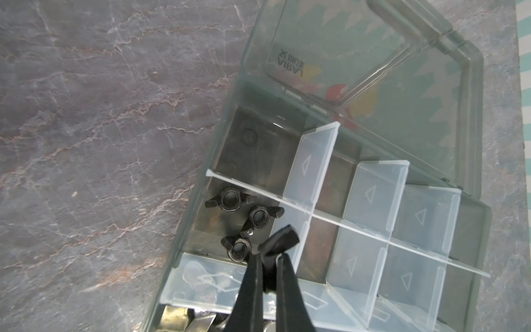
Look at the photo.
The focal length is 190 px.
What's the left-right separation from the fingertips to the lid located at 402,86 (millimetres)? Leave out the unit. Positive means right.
161
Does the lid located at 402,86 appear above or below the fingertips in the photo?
above
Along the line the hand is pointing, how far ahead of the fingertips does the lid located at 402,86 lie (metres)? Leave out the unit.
0.174
